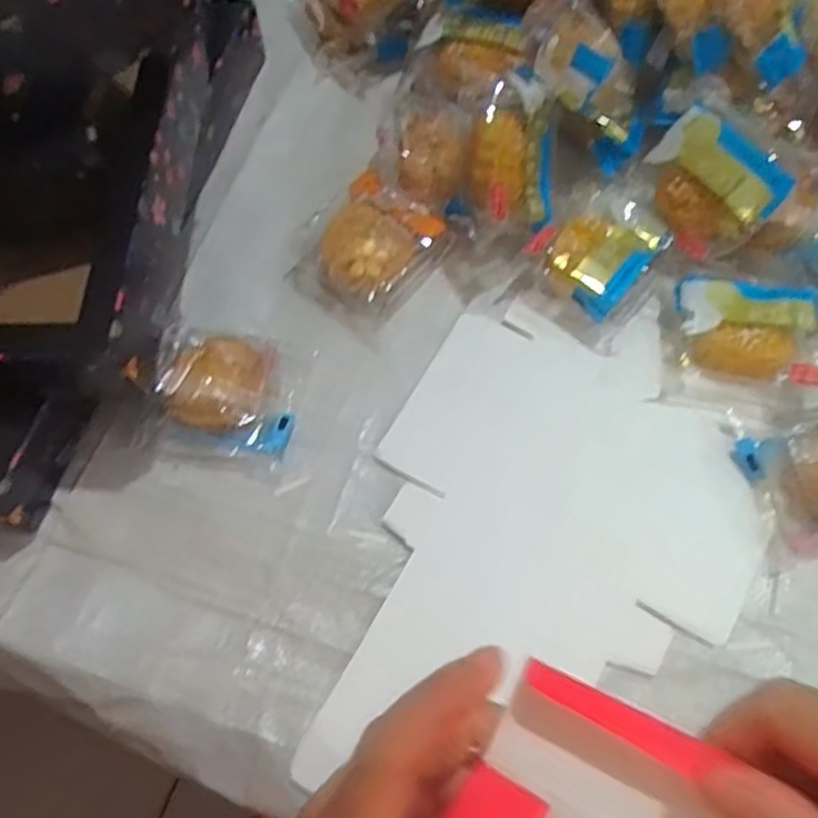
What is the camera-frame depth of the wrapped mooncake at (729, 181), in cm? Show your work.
Edge pixels: (662, 137), (760, 228)
Actual span across the view ≈ 9.0 cm
Apparent span = √((760 - 662)² + (228 - 137)²) = 134 px
Focal length ≈ 720 px
Distance from the camera = focal length · actual span / apparent span = 720 · 9.0 / 134 = 48.4 cm
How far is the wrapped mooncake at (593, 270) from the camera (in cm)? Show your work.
Edge pixels: (639, 198), (565, 333)
Actual span across the view ≈ 10.9 cm
Apparent span = √((639 - 565)² + (333 - 198)²) = 154 px
Distance from the camera = focal length · actual span / apparent span = 720 · 10.9 / 154 = 51.0 cm
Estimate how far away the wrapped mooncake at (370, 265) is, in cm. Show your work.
Edge pixels: (407, 197), (324, 309)
Actual span across the view ≈ 10.1 cm
Apparent span = √((407 - 324)² + (309 - 197)²) = 139 px
Distance from the camera = focal length · actual span / apparent span = 720 · 10.1 / 139 = 52.3 cm
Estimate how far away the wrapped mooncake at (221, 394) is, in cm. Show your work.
Edge pixels: (156, 383), (302, 383)
Actual span across the view ≈ 9.8 cm
Apparent span = 302 - 156 = 146 px
Distance from the camera = focal length · actual span / apparent span = 720 · 9.8 / 146 = 48.3 cm
